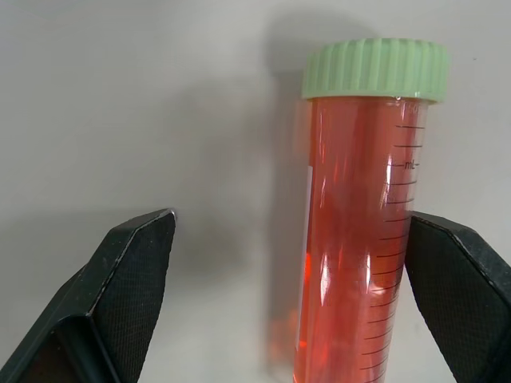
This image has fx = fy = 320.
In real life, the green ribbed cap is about three centimetres long.
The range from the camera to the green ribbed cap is seven centimetres.
